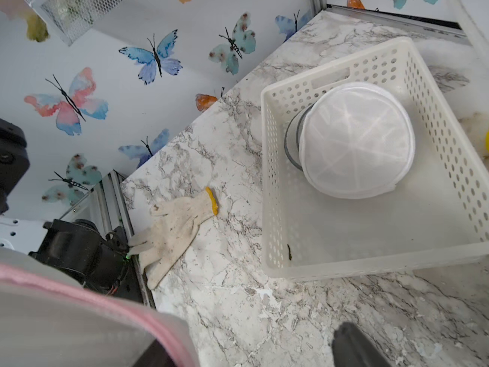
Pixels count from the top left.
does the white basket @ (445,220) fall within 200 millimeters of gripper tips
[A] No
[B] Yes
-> [A]
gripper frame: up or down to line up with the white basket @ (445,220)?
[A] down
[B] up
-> [A]
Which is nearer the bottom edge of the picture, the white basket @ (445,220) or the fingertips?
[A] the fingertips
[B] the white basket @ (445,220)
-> [A]
